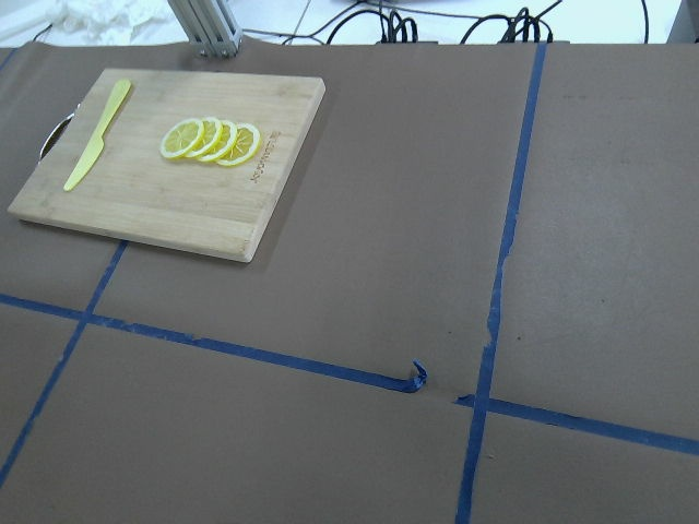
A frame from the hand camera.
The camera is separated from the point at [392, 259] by 47cm.
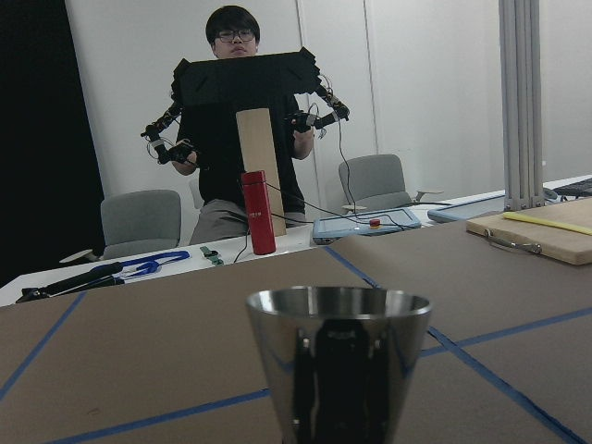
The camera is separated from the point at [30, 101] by 215cm.
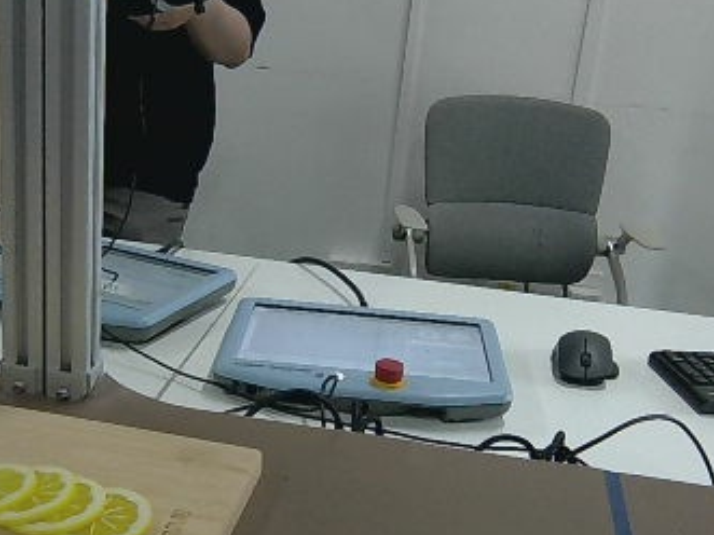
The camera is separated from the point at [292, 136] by 260cm.
